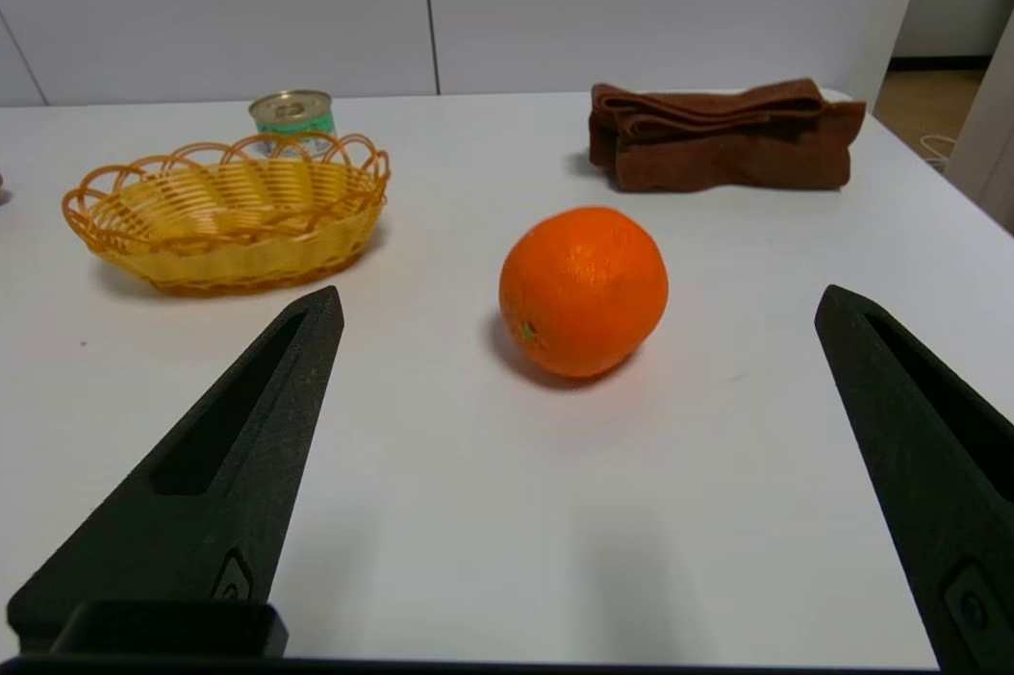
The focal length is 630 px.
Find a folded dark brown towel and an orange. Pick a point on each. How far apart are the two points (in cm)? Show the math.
Folded dark brown towel: at (722, 134), depth ≈ 42.3 cm
Orange: at (584, 289), depth ≈ 25.5 cm
Difference across the image ≈ 16.2 cm
Depth difference = 42.3 - 25.5 = 16.8 cm
Distance = sqrt(difference across the image^2 + depth difference^2) = sqrt(16.2^2 + 16.8^2) = 23.3 cm
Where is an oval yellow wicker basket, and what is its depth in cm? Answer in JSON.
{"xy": [226, 262], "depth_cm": 34.1}
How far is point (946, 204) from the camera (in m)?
0.424
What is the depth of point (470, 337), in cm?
32.6
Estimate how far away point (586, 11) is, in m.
0.577
